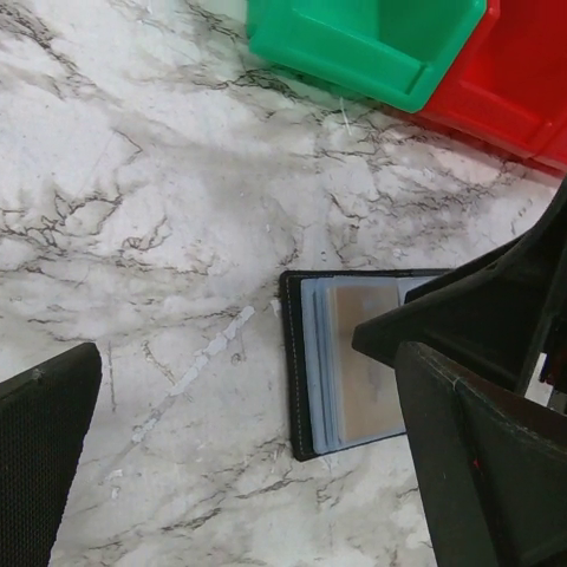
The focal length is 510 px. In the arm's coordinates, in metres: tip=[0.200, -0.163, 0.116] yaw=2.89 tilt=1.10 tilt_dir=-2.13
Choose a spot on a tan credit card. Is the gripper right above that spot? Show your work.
Tan credit card: at (357, 301)
Where the gripper would land: (137, 357)
Error right in the picture ≈ 0.123 m
Error up in the picture ≈ 0.033 m
Picture right, in the arm's axes = (cos(yaw), sin(yaw)) = (cos(2.89), sin(2.89)) = (-0.969, 0.249)
Picture up, in the arm's axes = (-sin(yaw), cos(yaw)) = (-0.249, -0.969)
Move = error right * picture right + error up * picture up = 0.123 * (-0.969, 0.249) + 0.033 * (-0.249, -0.969) = (-0.127, -0.001) m
Goal = tip + move = (0.200, -0.163) + (-0.127, -0.001) = (0.073, -0.164) m
Length of the move = sqrt((-0.127)^2 + (-0.001)^2) = 0.127 m
Lined up (within 0.02 m)? 0.127 >= 0.02, so no
